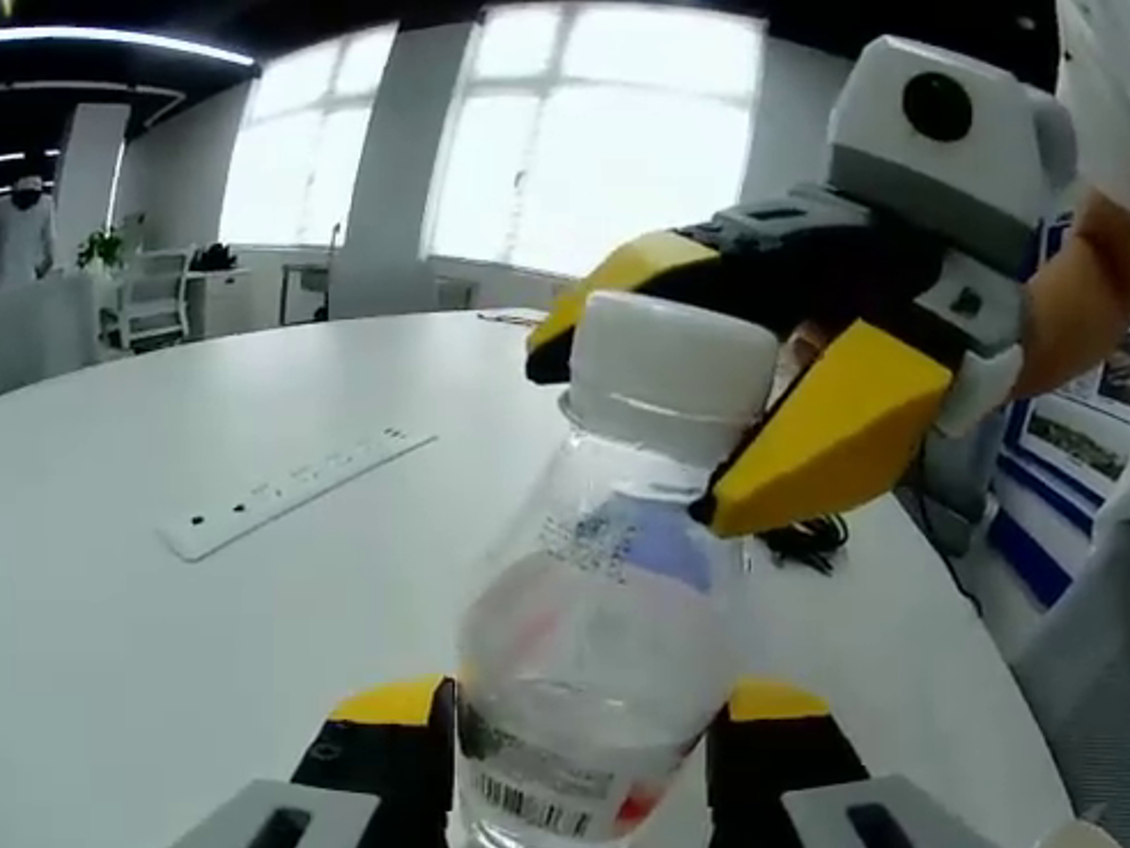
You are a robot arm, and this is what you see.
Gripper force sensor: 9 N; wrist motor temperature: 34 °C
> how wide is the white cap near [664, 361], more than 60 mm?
No
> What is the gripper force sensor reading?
9 N
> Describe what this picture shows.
Two grippers with yellow-and-black fingers hold a clear plastic bottle, one at its white cap and one around its body, over a white table in a bright room with large windows.
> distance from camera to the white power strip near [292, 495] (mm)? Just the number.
307
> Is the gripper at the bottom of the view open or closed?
Closed around the bottle
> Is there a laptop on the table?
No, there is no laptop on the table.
